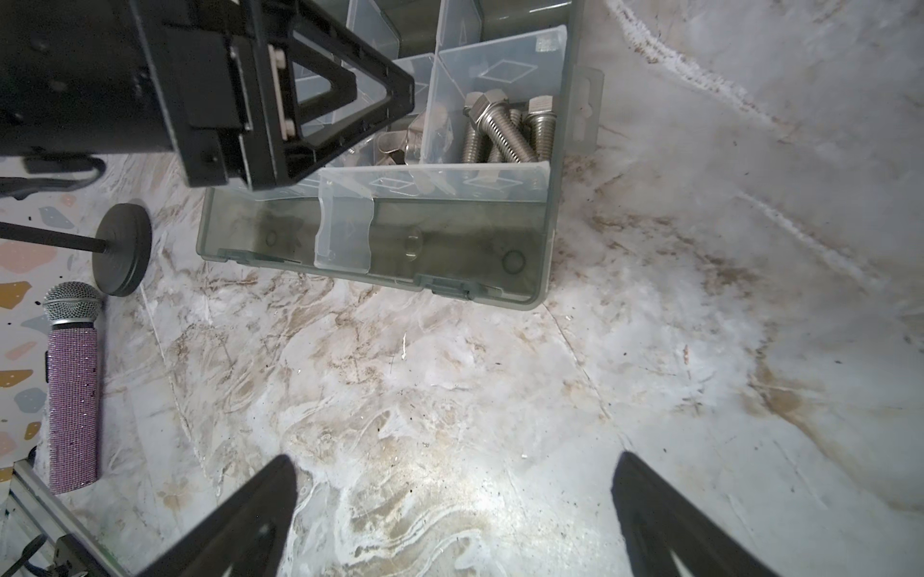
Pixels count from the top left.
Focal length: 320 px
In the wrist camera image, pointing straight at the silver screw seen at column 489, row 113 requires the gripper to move up.
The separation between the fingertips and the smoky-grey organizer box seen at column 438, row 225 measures 17.3 cm.
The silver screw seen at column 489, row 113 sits 19.2 cm from the camera.
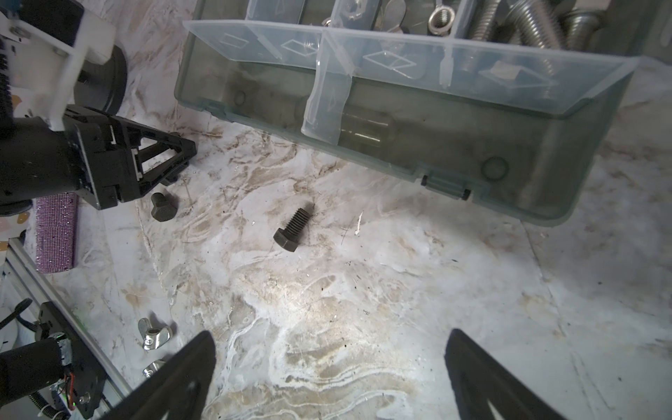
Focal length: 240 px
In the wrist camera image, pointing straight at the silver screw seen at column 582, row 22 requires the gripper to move up.
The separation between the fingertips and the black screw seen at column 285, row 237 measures 11.4 cm.
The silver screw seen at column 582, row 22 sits 12.8 cm from the camera.
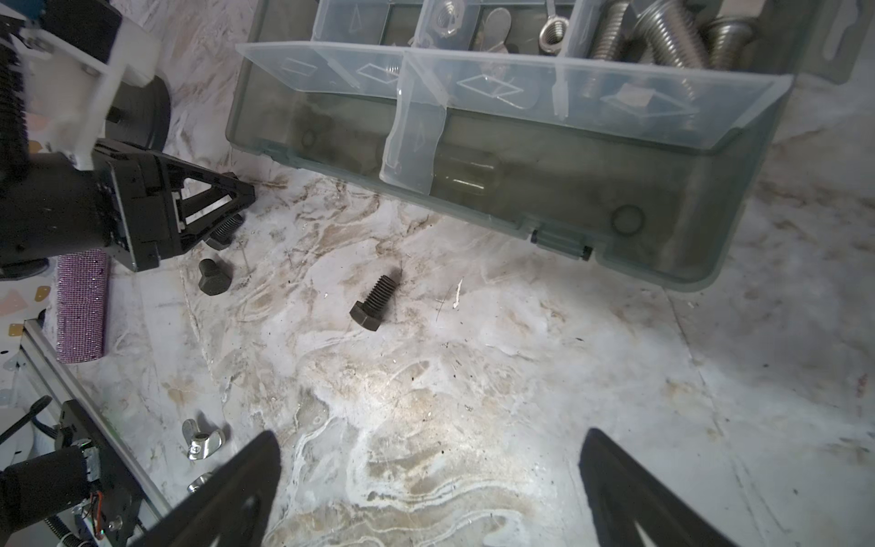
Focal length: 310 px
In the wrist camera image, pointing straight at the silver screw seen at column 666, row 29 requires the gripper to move up.
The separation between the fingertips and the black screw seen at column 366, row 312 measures 12.0 cm.
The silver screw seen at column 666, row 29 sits 13.0 cm from the camera.
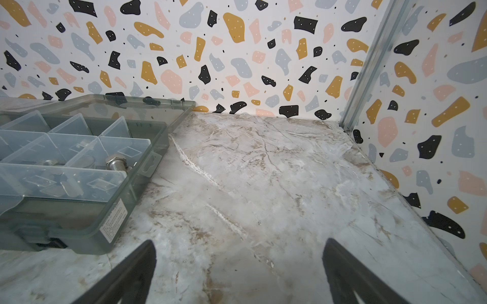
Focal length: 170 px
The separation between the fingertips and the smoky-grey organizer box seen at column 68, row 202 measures 26.0 cm.
